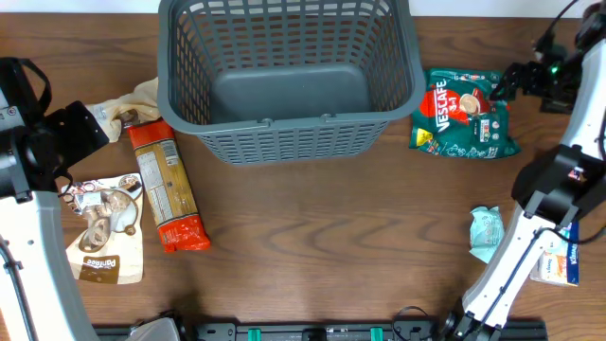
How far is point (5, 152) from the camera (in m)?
0.37
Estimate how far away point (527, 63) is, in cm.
77.4
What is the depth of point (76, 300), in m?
0.40
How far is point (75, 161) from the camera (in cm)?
55.6
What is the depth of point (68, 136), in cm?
54.9
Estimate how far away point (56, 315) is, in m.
0.37
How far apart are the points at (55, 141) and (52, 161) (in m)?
0.07
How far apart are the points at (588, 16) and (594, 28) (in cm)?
11.5
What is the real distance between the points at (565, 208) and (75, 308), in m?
0.62
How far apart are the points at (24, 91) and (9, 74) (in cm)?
2.0
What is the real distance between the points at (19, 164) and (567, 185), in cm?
65.8
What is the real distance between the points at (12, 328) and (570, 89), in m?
0.83
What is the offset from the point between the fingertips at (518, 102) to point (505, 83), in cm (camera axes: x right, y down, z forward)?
-4.5, -3.0, -3.9
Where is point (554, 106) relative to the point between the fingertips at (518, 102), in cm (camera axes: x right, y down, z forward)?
2.4, 2.0, -8.3
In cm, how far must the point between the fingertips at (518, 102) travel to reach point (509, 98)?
9.7
